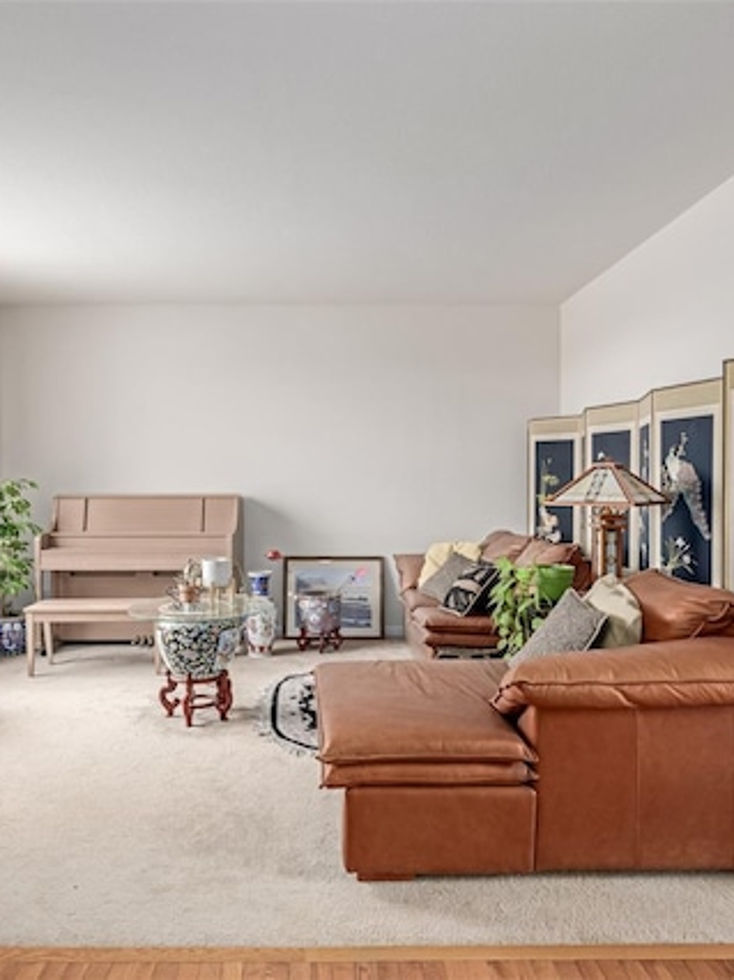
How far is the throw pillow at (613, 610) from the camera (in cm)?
276.8
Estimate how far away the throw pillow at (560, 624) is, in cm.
281.7
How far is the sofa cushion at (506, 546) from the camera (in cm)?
540.8
